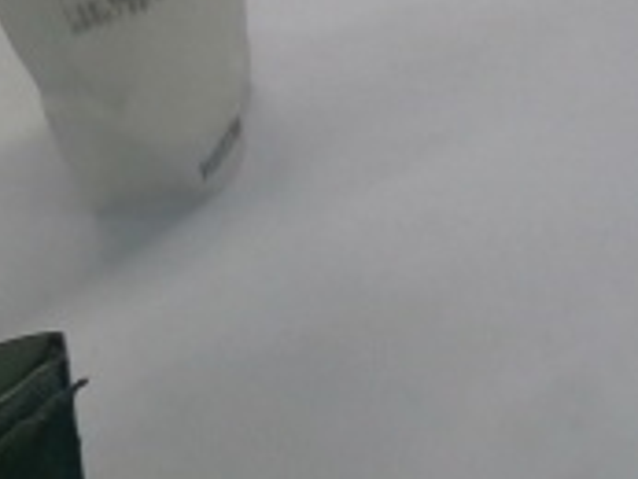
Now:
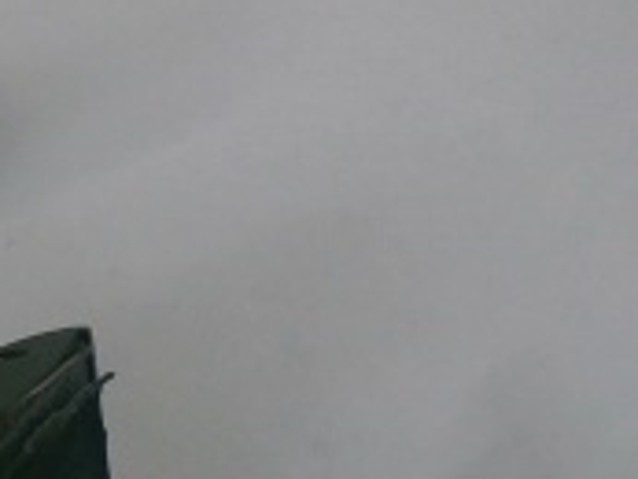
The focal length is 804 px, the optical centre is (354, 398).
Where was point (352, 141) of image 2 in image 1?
[587, 169]
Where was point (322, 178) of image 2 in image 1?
[562, 200]
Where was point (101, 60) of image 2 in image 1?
[362, 100]
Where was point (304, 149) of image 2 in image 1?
[544, 175]
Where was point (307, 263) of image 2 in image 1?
[554, 272]
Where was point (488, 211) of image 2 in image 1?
out of view
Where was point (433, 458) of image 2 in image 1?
out of view
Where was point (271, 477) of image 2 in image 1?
[534, 449]
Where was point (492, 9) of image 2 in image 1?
out of view
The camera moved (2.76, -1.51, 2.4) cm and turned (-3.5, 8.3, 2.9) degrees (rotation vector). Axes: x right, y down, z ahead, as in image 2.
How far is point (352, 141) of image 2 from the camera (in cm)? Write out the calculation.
In image 1: (587, 169)
Lens distortion: small
Without the rotation = (587, 169) rotated by (3.5, -8.3, -2.9) degrees = (455, 114)
Parallax in x = 455 - 352 = 103 px
Pixels from centre = 455 - 354 = 101 px
Depth = (focal length * move right - pixels from centre * move ahead) / parallax = (804 * 2.76 - 101 * 2.4) / 103 = (2219.04 - 242.4) / 103 = 1976.64 / 103 = 19.2 cm
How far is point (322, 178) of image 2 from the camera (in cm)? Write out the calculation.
In image 1: (562, 200)
Lens distortion: small
Without the rotation = (562, 200) rotated by (3.5, -8.3, -2.9) degrees = (433, 145)
Parallax in x = 433 - 322 = 111 px
Pixels from centre = 433 - 354 = 79 px
Depth = (focal length * move right - pixels from centre * move ahead) / parallax = (804 * 2.76 - 79 * 2.4) / 111 = (2219.04 - 189.6) / 111 = 2029.44 / 111 = 18.3 cm
